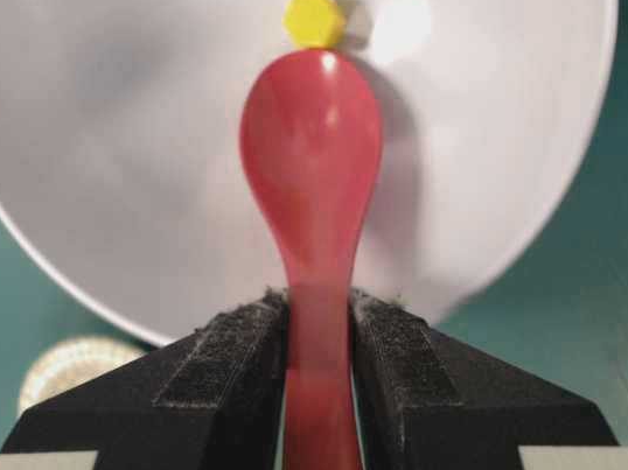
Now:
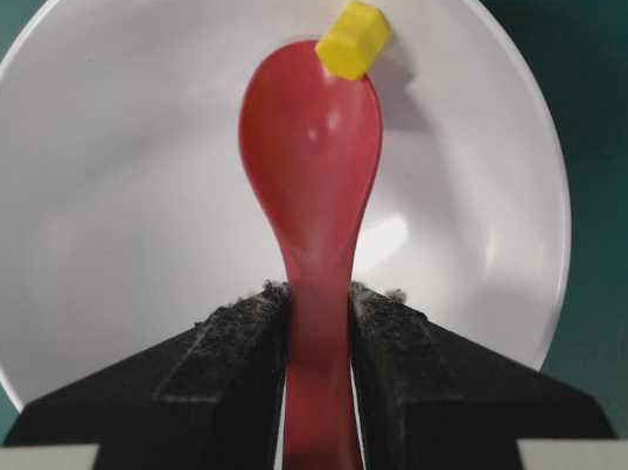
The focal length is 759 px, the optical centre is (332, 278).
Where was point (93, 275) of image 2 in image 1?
[101, 83]
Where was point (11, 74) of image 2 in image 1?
out of view
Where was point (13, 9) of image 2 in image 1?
out of view
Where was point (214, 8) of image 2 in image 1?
out of view
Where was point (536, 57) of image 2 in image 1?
out of view
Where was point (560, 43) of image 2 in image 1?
out of view
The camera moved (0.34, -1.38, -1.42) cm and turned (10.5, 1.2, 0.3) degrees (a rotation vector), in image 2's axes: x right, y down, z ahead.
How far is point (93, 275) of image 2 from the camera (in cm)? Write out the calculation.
Same point in image 1: (101, 83)
Lens distortion: small
Without the rotation = (101, 83) rotated by (-10.5, -1.2, -0.3) degrees = (90, 227)
Parallax in y = 227 − 275 = -48 px
Pixels from centre = 227 − 278 = -51 px
Depth = (focal length × move down − pixels from centre × move ahead) / parallax = (759 × (-1.38) − (-51) × (-1.42)) / (-48) = (-1047.42 − 72.42) / (-48) = -1119.84 / (-48) = 23.3 cm
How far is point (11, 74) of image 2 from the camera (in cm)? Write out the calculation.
Same point in image 1: out of view, so can't triangulate
Depth ≈ 18.8 cm
